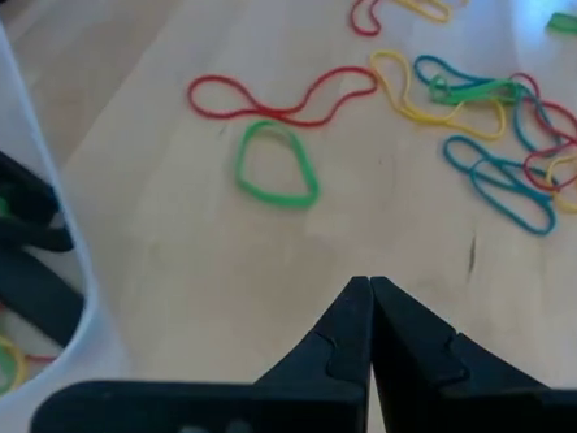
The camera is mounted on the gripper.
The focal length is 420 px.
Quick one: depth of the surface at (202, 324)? about 7.9 inches
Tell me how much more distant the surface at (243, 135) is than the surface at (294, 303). about 2.3 inches
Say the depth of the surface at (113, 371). about 7.3 inches
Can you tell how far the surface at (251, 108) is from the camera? about 11.1 inches
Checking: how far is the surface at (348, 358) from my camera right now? about 2.5 inches
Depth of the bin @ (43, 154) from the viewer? about 9.7 inches
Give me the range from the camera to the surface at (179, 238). about 8.9 inches
